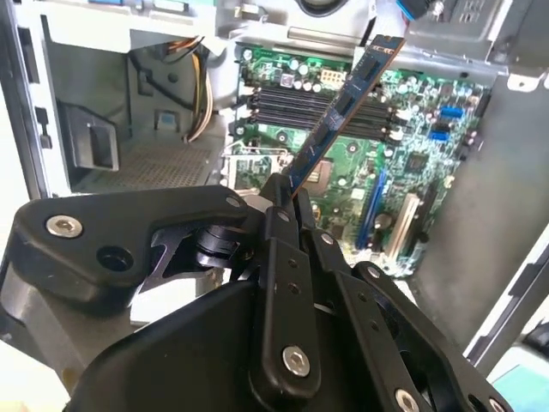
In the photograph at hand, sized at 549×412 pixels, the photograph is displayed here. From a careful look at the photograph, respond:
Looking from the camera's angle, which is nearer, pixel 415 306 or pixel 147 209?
pixel 147 209

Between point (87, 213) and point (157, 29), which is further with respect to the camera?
point (157, 29)

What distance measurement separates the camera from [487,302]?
30.3 cm

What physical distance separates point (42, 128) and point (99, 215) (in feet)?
0.509

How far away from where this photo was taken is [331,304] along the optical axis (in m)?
0.091

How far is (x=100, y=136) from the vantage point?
20.5 centimetres

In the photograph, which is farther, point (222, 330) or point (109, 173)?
point (109, 173)

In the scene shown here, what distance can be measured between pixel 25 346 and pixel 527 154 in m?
0.344

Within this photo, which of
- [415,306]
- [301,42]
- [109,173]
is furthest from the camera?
[301,42]

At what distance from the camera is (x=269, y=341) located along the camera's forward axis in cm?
6.3

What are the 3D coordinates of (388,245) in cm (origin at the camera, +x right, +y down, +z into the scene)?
(13.8, 4.9, 41.0)

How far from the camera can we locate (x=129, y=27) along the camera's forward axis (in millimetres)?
172

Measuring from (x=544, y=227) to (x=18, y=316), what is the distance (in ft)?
1.039

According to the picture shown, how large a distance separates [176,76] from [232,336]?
31.5cm

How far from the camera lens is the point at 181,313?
71 mm

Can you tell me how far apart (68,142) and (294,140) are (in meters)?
0.210

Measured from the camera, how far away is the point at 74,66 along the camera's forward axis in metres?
0.209

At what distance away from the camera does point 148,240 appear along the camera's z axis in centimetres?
7.7

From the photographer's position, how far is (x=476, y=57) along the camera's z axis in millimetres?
201

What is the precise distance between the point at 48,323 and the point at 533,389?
27.05 inches

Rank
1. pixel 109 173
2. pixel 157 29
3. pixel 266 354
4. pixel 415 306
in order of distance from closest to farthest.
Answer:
pixel 266 354, pixel 415 306, pixel 157 29, pixel 109 173

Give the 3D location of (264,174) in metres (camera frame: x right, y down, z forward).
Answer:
(-0.010, -0.033, 0.370)

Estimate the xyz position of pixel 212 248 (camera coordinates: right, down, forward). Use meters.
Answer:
(-0.019, 0.013, 0.106)
